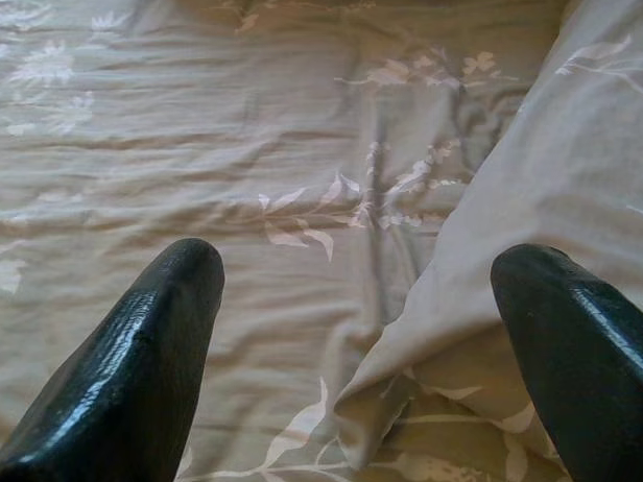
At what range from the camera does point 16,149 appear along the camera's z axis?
1.478 ft

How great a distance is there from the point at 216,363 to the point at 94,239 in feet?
0.561

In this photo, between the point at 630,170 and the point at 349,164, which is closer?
the point at 630,170

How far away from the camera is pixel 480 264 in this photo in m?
0.263

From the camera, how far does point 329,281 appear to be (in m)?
0.364

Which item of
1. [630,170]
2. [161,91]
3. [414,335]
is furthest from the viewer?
[161,91]

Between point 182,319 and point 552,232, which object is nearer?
point 182,319

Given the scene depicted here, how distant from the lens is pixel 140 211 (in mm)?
405

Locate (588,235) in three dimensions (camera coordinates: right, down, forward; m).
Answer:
(0.165, -0.004, 0.257)

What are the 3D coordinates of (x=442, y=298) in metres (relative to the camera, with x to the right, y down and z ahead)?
(0.075, 0.036, 0.262)

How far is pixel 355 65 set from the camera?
0.525 metres

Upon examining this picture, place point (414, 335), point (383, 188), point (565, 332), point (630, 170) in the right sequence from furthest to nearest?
point (383, 188) → point (630, 170) → point (414, 335) → point (565, 332)

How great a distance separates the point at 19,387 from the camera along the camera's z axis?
0.318 metres

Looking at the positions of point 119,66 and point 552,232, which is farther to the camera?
point 119,66

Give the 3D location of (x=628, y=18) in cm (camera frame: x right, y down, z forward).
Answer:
(29.9, -21.7, 40.3)

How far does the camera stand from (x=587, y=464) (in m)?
0.070

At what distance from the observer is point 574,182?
28.5 cm

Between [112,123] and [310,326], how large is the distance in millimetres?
327

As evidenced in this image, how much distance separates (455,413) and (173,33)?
0.558m

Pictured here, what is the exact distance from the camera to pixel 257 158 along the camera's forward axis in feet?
1.447

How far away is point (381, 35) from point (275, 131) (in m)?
0.220

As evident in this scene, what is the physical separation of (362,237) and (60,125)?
0.361m

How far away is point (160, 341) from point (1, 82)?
0.604 metres
